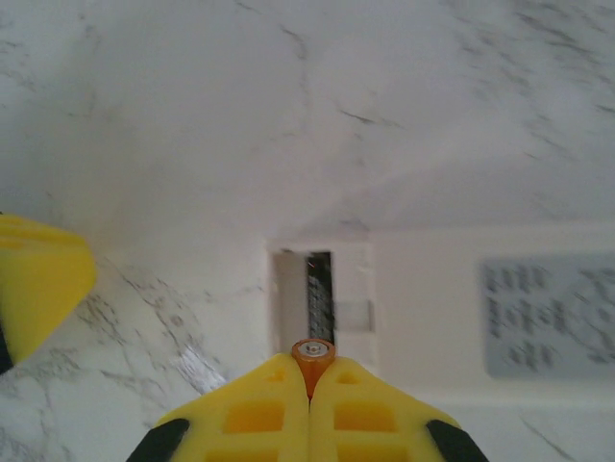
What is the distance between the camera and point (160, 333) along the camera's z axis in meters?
0.155

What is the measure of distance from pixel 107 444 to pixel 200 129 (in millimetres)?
137

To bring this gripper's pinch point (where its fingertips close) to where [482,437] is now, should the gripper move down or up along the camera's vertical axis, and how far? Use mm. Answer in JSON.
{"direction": "down", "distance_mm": 32}

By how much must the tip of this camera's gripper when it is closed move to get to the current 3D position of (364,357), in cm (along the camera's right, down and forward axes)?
(1.8, 0.3, 2.6)

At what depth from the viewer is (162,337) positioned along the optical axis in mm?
154

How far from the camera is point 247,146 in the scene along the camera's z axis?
153 mm

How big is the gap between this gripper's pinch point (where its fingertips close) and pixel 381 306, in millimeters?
37

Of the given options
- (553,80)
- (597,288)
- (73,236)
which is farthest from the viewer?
(73,236)

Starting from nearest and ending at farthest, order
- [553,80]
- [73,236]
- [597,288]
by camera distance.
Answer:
[597,288] < [553,80] < [73,236]

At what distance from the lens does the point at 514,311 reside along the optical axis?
0.111m

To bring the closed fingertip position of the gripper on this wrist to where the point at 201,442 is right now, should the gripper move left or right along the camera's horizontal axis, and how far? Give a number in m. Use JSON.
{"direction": "left", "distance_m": 0.017}

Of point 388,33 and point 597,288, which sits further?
point 388,33

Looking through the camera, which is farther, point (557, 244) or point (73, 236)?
point (73, 236)

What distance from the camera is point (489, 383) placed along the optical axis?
112mm

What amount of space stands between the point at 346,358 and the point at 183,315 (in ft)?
0.287

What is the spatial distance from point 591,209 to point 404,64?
0.082 metres

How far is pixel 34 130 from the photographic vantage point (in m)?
0.177

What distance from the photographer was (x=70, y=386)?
162 millimetres

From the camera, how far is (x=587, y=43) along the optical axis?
0.128m

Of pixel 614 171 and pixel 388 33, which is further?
pixel 388 33

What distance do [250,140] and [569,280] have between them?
0.120 meters

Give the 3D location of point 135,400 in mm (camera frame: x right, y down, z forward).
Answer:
(-71, 69, 155)

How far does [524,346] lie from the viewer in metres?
0.110

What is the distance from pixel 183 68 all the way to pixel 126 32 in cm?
3.6

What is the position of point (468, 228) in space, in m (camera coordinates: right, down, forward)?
(0.056, -0.002, 0.132)

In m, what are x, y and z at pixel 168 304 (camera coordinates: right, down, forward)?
(-0.057, 0.029, 0.155)

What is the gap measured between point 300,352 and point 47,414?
14.4cm
